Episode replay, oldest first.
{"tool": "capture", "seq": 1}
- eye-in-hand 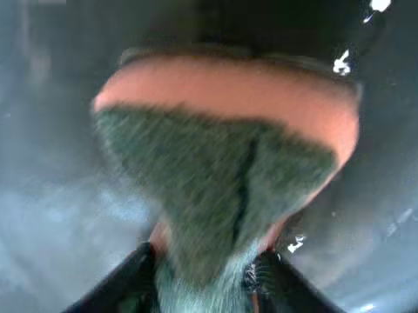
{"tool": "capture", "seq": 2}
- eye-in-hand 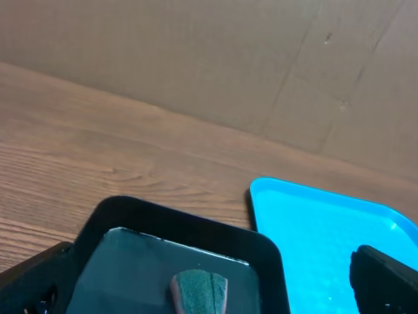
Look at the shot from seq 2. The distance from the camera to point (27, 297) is 0.072 m.
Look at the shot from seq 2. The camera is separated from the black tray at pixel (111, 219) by 0.289 m.
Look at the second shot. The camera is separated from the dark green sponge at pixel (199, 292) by 0.240 m.
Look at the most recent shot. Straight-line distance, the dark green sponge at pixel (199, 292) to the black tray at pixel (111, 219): 0.115 m.
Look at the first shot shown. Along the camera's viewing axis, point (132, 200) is 0.097 m out.
